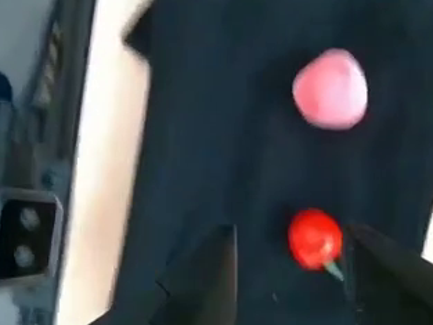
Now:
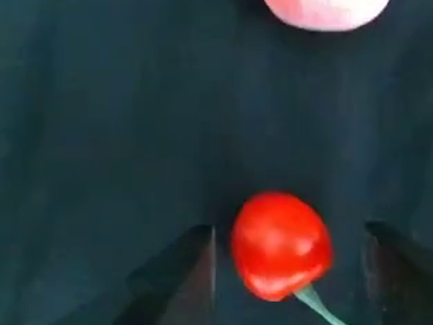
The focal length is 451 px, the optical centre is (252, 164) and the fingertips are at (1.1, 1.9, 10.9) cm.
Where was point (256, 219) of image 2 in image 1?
[301, 223]
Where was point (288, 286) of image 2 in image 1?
[321, 262]
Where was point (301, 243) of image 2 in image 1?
[327, 237]
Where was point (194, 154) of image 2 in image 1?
[266, 191]
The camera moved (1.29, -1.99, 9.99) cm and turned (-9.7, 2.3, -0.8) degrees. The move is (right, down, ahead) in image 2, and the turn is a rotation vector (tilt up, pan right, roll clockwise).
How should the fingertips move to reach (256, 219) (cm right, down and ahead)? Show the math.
Match in image 1: (301, 223)
Lens distortion: small
Without the rotation = (301, 223) rotated by (9.7, -2.3, 0.8) degrees = (282, 147)
Shift in y = 147 - 219 = -72 px
Pixels from centre = 147 - 164 = -17 px
Depth = (focal length · move down - pixels from centre · move ahead) / shift = (451 · (-1.99) - (-17) · 9.99) / (-72) = (-897.49 - (-169.83)) / (-72) = -727.66 / (-72) = 10.1 cm
Right of the camera = (x - centre x) · depth / focal length = (256 - 252) · 10.1 / 451 = 0.1 cm
Down from the camera = (y - centre y) · depth / focal length = (219 - 164) · 10.1 / 451 = 1.2 cm
Offset = (right, down, depth) - fingertips = (0.1, 1.2, 10.1) - (1.1, 1.9, 10.9) = (-1.0, -0.7, -0.8) cm
Would closing now pinch that exact spot? yes
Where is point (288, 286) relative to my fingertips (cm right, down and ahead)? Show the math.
Match in image 1: (321, 262)
Lens distortion: small
Without the rotation = (321, 262) rotated by (9.7, -2.3, 0.8) degrees = (300, 185)
Shift in y = 185 - 286 = -101 px
Pixels from centre = 185 - 164 = 21 px
Depth = (focal length · move down - pixels from centre · move ahead) / shift = (451 · (-1.99) - 21 · 9.99) / (-101) = (-897.49 - 209.79) / (-101) = -1107.28 / (-101) = 11.0 cm
Right of the camera = (x - centre x) · depth / focal length = (288 - 252) · 11.0 / 451 = 0.9 cm
Down from the camera = (y - centre y) · depth / focal length = (286 - 164) · 11.0 / 451 = 3.0 cm
Offset = (right, down, depth) - fingertips = (0.9, 3.0, 11.0) - (1.1, 1.9, 10.9) = (-0.2, 1.1, 0.1) cm
Would closing now pinch that exact spot? maybe
